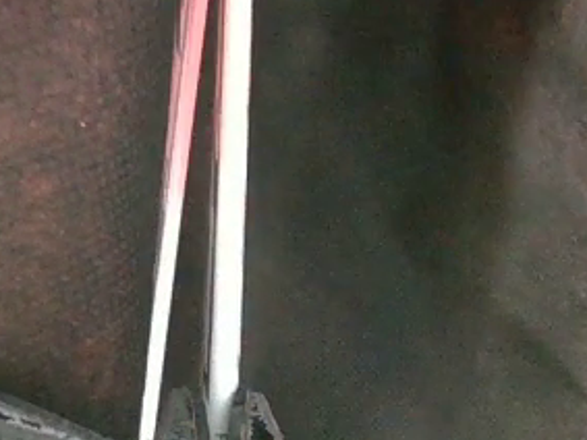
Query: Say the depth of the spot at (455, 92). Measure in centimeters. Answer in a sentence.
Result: I'd estimate 22.8cm.
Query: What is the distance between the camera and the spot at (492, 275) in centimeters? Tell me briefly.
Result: Close to 22.5cm.
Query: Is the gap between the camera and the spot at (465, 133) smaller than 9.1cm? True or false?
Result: False
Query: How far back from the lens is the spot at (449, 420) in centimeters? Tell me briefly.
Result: About 22.2cm from the camera.
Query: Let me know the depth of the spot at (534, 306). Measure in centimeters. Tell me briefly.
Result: About 22.5cm from the camera.
